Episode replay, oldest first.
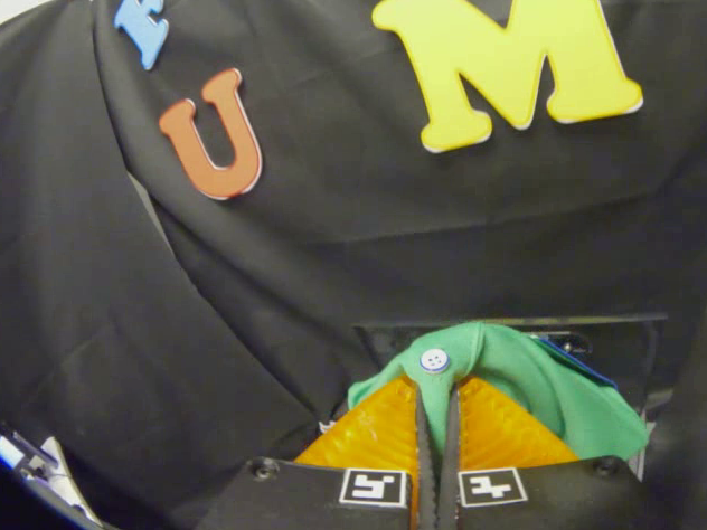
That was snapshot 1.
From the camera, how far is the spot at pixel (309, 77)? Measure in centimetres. About 48.1 cm.
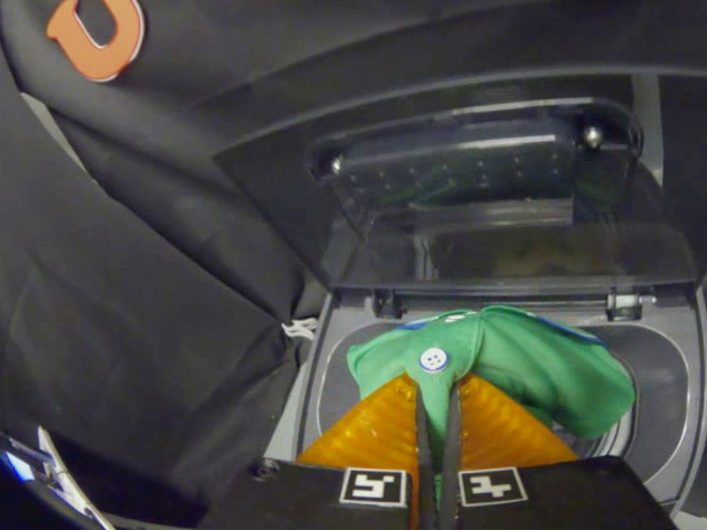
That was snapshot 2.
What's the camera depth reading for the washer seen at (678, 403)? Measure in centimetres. About 16.0 cm.
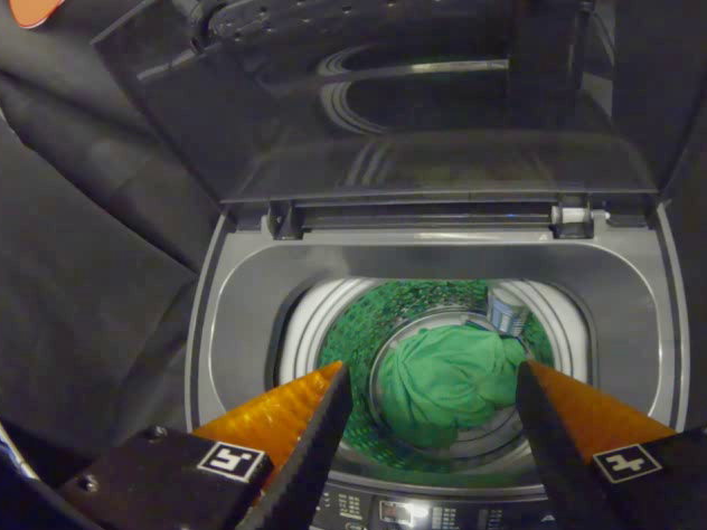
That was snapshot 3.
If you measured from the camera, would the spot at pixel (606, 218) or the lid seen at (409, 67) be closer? The lid seen at (409, 67).
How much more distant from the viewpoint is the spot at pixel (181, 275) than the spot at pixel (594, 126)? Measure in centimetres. About 88.3 cm.
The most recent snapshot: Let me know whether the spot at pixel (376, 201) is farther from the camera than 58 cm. Nope.
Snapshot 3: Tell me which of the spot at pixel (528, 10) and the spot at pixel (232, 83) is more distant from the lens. The spot at pixel (232, 83).
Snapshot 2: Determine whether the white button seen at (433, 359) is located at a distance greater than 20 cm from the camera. Nope.
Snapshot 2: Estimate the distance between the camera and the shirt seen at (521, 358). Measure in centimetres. About 13.7 cm.
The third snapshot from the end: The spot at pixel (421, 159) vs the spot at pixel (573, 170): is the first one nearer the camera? Nope.
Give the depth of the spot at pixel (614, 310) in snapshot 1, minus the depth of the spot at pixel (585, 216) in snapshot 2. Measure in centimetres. 37.9 cm.
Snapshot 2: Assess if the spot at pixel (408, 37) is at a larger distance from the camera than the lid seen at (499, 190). Yep.
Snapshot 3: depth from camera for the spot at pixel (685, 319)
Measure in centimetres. About 13.8 cm.
